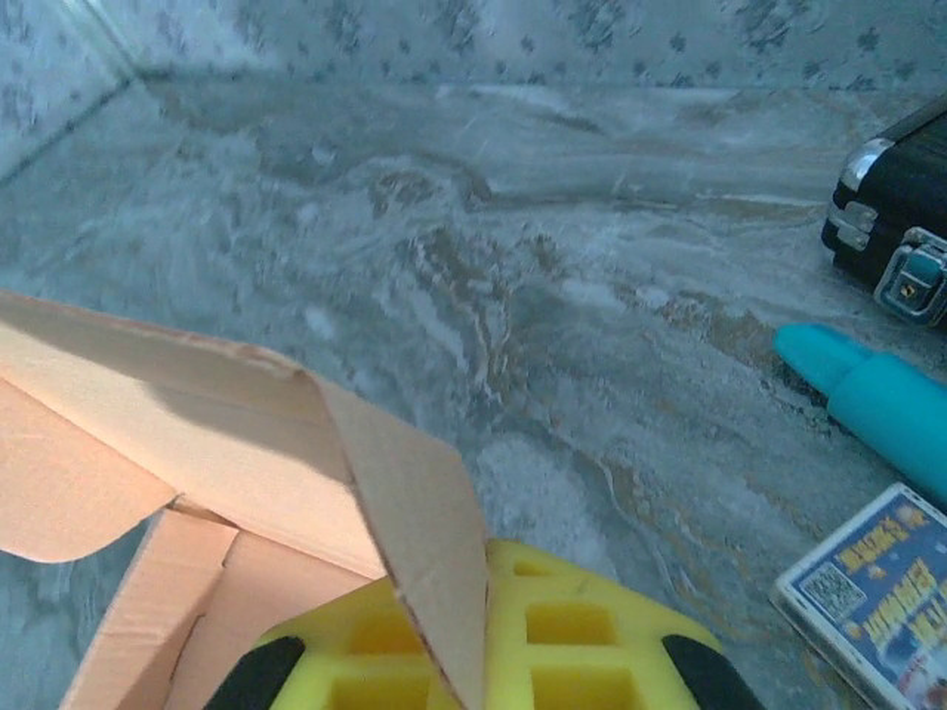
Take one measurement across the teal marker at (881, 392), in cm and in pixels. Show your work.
Real size ≈ 3.1 cm
Endpoints: (851, 431), (905, 363)
Size in the image = √((905 − 851)² + (431 − 363)²) = 87 px
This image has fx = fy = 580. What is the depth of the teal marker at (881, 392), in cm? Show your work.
Distance from the camera = focal length × real size / size in the image = 580 × 3.1 / 87 = 20.7 cm
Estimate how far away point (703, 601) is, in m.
0.208
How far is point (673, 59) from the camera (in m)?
0.416
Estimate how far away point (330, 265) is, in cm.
36.8
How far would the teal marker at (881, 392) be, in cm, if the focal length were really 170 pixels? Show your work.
Distance from the camera = focal length × real size / size in the image = 170 × 3.1 / 87 = 6.1 cm
